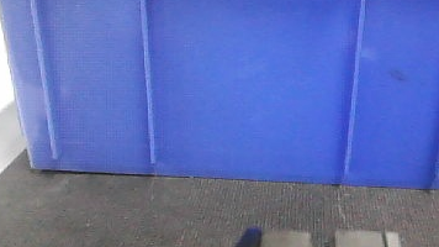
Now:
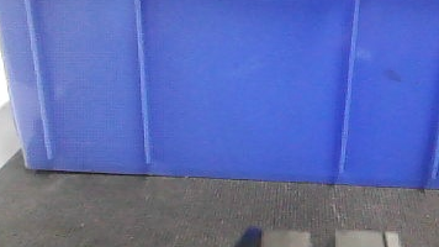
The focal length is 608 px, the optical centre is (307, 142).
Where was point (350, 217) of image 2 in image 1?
[356, 218]
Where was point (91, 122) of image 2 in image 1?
[97, 123]
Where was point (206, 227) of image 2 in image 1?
[211, 228]
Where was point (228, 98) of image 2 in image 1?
[234, 98]
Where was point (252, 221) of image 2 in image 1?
[257, 222]
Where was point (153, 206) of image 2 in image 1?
[158, 207]
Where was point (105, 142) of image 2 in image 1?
[110, 142]
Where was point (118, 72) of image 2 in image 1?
[124, 72]
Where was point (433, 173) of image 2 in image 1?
out of view
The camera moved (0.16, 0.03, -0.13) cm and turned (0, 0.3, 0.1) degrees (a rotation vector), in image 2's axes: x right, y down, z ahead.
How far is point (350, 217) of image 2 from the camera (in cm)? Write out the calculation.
Match in image 1: (356, 218)
Lens distortion: small
Corrected for the turn = (356, 218) rotated by (0, -0.3, -0.1) degrees = (353, 218)
Parallax in x = 353 - 350 = 3 px, too small to triangulate
Depth ≈ 40.4 cm
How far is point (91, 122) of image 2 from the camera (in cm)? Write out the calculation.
Match in image 1: (97, 123)
Lens distortion: small
Corrected for the turn = (97, 123) rotated by (0, -0.3, -0.1) degrees = (93, 123)
Parallax in x = 93 - 91 = 2 px, too small to triangulate
Depth ≈ 41.2 cm
